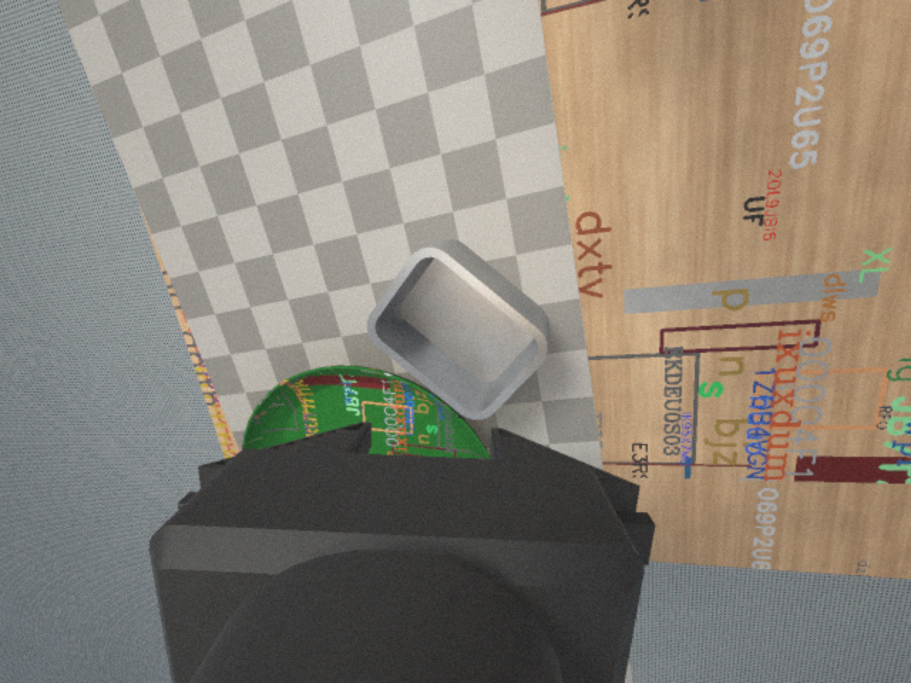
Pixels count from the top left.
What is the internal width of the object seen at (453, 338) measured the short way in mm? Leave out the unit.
50
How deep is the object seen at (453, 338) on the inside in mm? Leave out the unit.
36
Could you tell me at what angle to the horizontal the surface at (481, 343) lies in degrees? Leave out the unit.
0
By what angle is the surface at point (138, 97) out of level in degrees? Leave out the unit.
0
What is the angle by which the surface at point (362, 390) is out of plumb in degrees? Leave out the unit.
90
